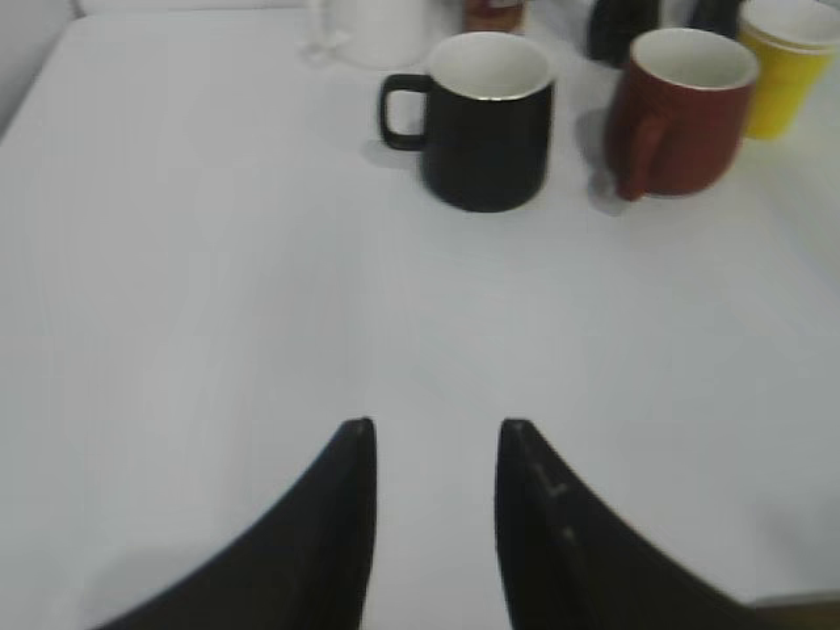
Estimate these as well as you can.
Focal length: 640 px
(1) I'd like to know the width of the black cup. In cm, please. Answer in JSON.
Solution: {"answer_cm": 11.3}
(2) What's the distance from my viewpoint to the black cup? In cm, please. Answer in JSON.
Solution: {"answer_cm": 38.6}
